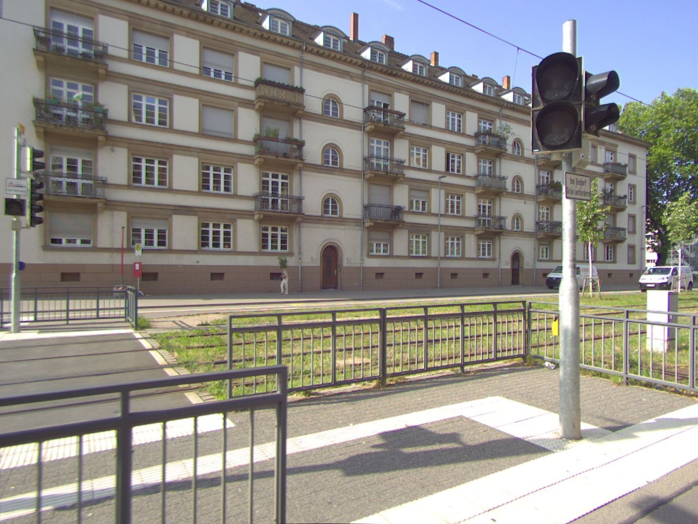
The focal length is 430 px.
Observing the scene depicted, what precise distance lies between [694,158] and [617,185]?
12.4 metres

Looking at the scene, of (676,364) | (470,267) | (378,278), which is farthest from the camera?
(470,267)

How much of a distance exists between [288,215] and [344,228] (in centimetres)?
422

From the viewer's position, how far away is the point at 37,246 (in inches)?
775

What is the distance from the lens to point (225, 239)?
98.0 ft

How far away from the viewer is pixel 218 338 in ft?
28.5

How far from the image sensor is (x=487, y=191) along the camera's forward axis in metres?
36.5

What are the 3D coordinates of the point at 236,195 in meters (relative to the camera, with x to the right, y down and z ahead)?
(-6.64, -3.76, 24.92)

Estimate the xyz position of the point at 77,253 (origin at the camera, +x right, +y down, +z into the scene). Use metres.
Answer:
(-13.41, -0.44, 20.60)

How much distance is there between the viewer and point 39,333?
8626 millimetres

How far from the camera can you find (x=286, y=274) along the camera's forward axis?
82.0ft

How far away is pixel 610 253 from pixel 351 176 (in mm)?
32972

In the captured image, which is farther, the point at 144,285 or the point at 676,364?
the point at 144,285

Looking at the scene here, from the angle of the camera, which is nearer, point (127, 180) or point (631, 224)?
point (127, 180)

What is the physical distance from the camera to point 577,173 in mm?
3997

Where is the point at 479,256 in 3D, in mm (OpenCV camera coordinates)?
(10723, -384, 36008)

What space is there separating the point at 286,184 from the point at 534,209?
24.5 meters

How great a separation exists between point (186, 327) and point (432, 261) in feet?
83.5

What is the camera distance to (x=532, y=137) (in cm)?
375

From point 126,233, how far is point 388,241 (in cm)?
1709

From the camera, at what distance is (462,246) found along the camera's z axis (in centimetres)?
3490

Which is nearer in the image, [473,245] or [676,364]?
[676,364]

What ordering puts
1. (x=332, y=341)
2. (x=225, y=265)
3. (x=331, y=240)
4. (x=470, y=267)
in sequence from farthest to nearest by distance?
(x=470, y=267), (x=331, y=240), (x=225, y=265), (x=332, y=341)
